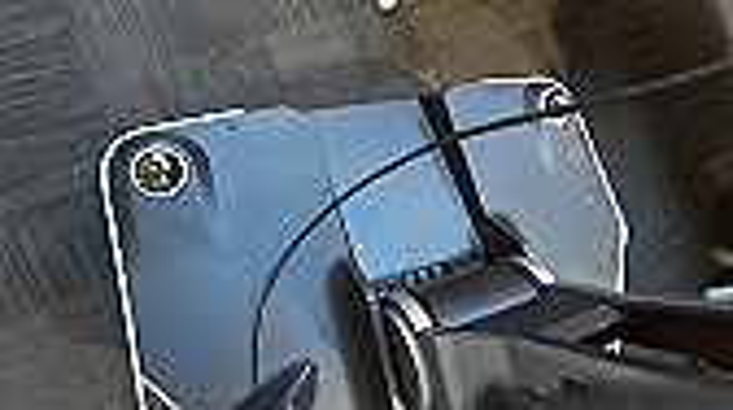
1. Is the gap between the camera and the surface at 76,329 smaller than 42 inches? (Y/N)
Y
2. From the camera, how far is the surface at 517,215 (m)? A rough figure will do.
0.53 metres
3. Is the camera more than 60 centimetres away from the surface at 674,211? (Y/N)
Y
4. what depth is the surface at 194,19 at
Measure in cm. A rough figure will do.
67 centimetres
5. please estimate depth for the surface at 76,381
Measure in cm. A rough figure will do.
54 centimetres
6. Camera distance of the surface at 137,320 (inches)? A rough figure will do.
14 inches
